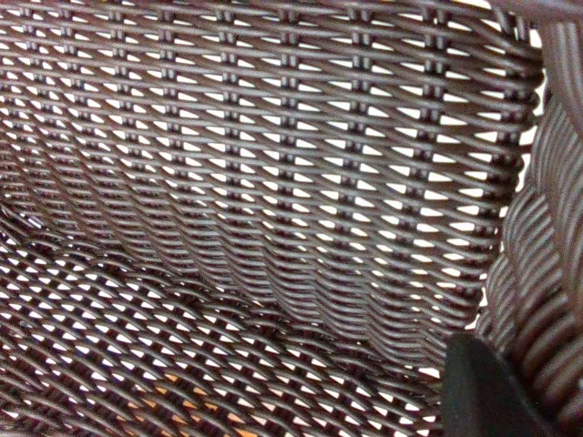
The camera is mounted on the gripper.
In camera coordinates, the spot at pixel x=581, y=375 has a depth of 3.8 inches.
